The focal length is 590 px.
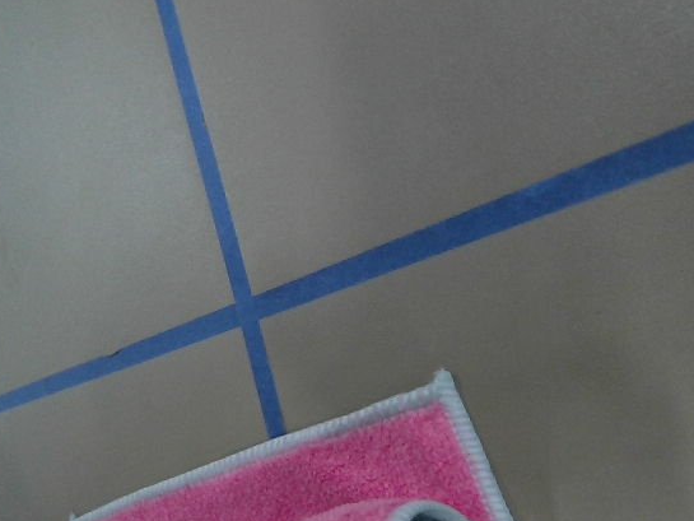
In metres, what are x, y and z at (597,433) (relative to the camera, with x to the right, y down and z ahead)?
(0.073, 0.050, 0.170)

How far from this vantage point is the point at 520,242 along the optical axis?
182 mm

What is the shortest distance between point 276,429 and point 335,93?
13.3cm

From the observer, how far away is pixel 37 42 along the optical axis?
0.322 metres

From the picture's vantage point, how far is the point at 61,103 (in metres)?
0.311

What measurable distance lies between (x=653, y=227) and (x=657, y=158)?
1.9 cm

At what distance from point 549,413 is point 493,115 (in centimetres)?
9.4

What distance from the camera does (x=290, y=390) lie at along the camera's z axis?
232 mm

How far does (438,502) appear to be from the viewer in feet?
0.631

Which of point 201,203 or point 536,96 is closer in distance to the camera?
point 536,96

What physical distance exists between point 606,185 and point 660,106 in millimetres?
25

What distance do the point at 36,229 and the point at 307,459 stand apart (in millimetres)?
209

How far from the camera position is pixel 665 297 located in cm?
16.0

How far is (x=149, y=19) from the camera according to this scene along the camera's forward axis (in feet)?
0.893

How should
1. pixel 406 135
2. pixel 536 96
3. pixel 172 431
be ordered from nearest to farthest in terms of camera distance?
pixel 536 96 → pixel 406 135 → pixel 172 431

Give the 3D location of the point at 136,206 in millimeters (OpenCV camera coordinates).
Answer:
(-100, -25, 280)

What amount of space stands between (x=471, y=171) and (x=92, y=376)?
0.223 m

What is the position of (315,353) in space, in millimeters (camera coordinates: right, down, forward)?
(-12, 36, 225)

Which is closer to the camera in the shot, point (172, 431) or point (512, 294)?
point (512, 294)

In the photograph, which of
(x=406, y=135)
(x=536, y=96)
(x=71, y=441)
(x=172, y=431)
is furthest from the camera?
(x=71, y=441)

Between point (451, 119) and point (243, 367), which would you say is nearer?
point (451, 119)

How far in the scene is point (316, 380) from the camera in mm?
225

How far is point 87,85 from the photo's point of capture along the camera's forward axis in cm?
29.8
